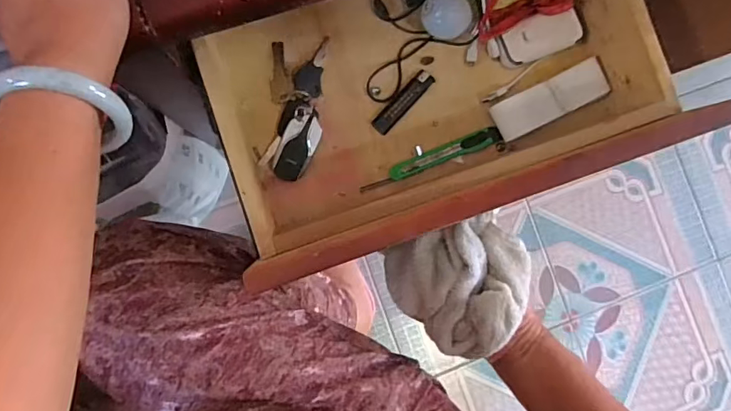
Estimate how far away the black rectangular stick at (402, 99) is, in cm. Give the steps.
Opposite edges: (428, 73), (375, 130)
True size parallel to the image plane ≈ 7.9 cm
Size in the image = √((428 - 375)² + (130 - 73)²) = 78 px
Focal length ≈ 490 px
Depth = focal length × true size / size in the image = 490 × 7.9 / 78 = 49.6 cm
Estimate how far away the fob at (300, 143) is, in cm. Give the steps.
Opposite edges: (312, 107), (288, 182)
True size parallel to the image plane ≈ 7.6 cm
Size in the image = √((312 - 288)² + (182 - 107)²) = 79 px
Depth = focal length × true size / size in the image = 490 × 7.6 / 79 = 47.1 cm
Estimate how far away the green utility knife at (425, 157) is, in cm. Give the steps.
Opposite edges: (360, 187), (502, 139)
True size parallel to the image plane ≈ 15.1 cm
Size in the image = √((502 - 360)² + (187 - 139)²) = 150 px
Depth = focal length × true size / size in the image = 490 × 15.1 / 150 = 49.3 cm
